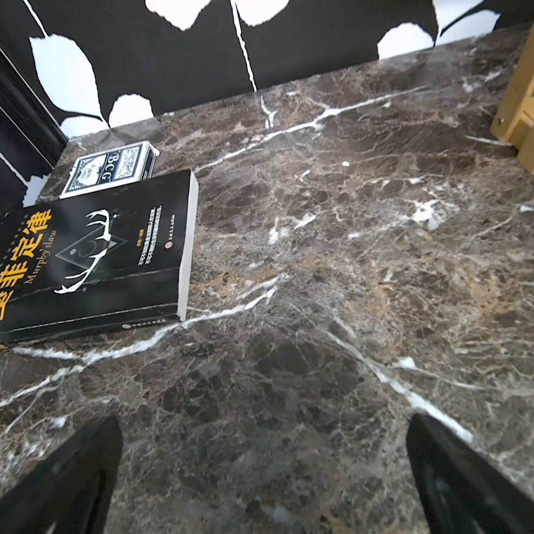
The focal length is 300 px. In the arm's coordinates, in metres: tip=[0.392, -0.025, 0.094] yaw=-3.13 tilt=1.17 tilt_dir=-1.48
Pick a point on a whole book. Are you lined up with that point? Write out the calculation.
Whole book: pixel (86, 264)
Where the gripper would land if lowered vertically: (293, 464)
Error right in the picture ≈ -0.160 m
Error up in the picture ≈ 0.136 m
Picture right, in the arm's axes = (cos(yaw), sin(yaw)) = (cos(-3.13), sin(-3.13)) = (-1.000, -0.012)
Picture up, in the arm's axes = (-sin(yaw), cos(yaw)) = (0.012, -1.000)
Move = error right · picture right + error up · picture up = -0.160 · (-1.000, -0.012) + 0.136 · (0.012, -1.000) = (0.162, -0.134) m
New position = tip + move = (0.392, -0.025) + (0.162, -0.134) = (0.554, -0.159) m
Distance to move = √(0.162² + (-0.134)²) = 0.210 m
Lined up (within 0.02 m)? 0.210 ≥ 0.02, so no
